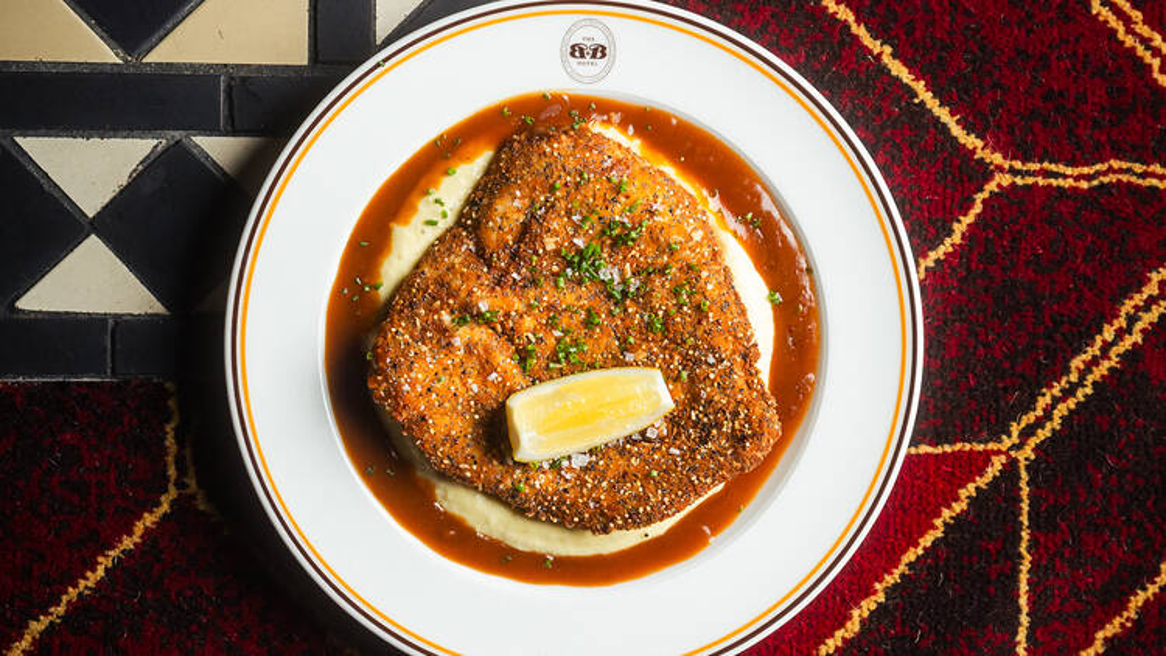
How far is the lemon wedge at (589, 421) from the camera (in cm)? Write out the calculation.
Opposite edges: (507, 431), (669, 391)
Actual span ≈ 7.0 cm
Span in the image = √((669 − 507)² + (431 − 391)²) = 167 px
Focal length ≈ 1430 px
Depth = focal length × actual span / span in the image = 1430 × 7.0 / 167 = 59.9 cm
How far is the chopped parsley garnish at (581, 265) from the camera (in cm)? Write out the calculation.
Opposite edges: (559, 272), (609, 272)
Actual span ≈ 2.1 cm
Span in the image = 609 − 559 = 50 px
Depth = focal length × actual span / span in the image = 1430 × 2.1 / 50 = 60.1 cm
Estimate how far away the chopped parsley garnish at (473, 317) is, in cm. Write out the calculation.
Opposite edges: (451, 320), (500, 316)
Actual span ≈ 2.1 cm
Span in the image = √((500 − 451)² + (320 − 316)²) = 49 px
Depth = focal length × actual span / span in the image = 1430 × 2.1 / 49 = 61.3 cm
